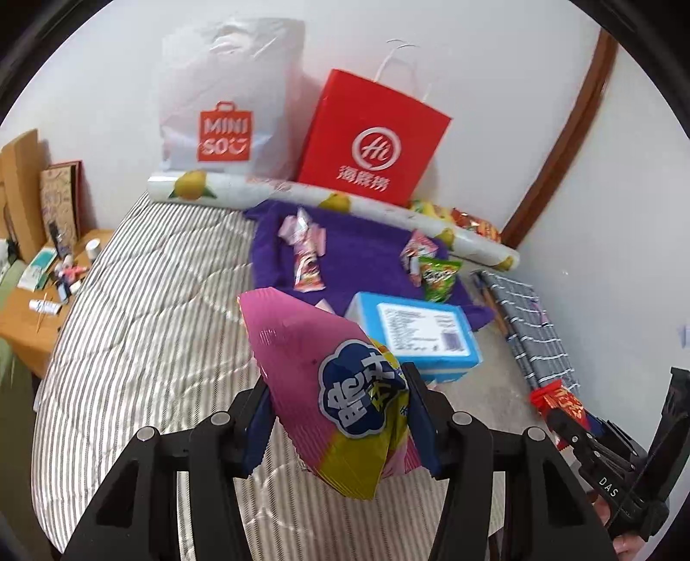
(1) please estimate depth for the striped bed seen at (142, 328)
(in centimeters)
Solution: approximately 22.3 cm
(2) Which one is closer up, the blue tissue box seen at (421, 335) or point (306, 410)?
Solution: point (306, 410)
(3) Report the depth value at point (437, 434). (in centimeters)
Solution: approximately 7.0 cm
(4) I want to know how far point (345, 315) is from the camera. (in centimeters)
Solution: approximately 30.6 cm
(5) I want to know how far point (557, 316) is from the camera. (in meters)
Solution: approximately 0.574 m
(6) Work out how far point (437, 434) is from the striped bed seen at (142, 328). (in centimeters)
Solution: approximately 28.5 cm
